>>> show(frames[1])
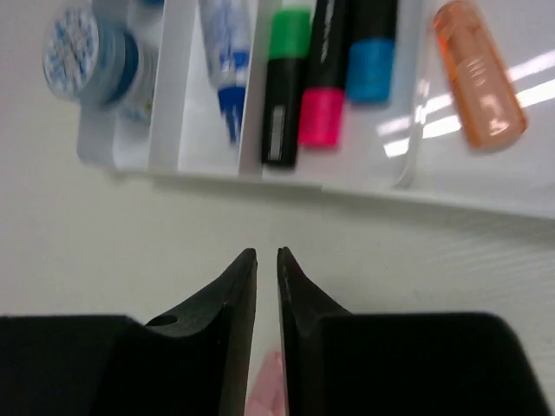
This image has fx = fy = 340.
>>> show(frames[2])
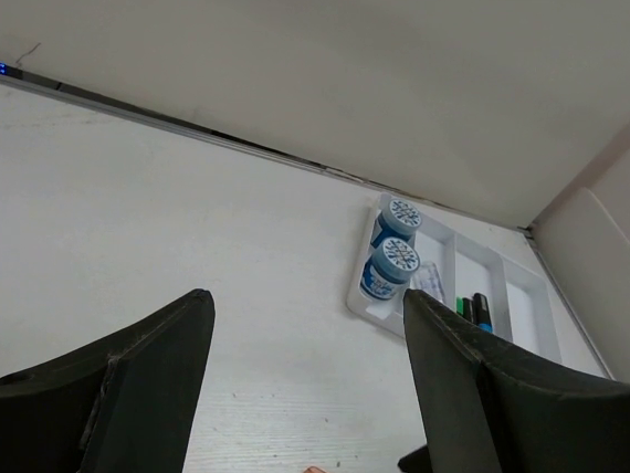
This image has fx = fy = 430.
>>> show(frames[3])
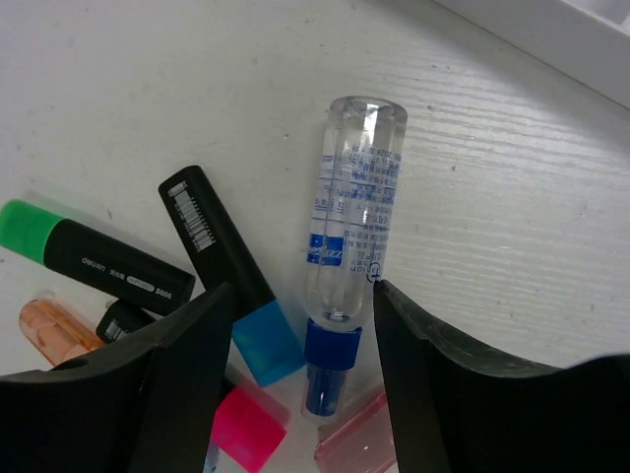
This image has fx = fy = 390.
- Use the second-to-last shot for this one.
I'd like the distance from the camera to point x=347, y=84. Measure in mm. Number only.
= 711
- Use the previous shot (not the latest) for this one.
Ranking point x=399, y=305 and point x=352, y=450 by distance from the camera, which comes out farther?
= point x=399, y=305
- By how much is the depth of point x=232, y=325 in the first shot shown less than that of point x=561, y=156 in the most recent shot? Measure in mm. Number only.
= 75
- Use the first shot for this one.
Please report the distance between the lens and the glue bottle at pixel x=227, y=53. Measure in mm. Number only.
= 238
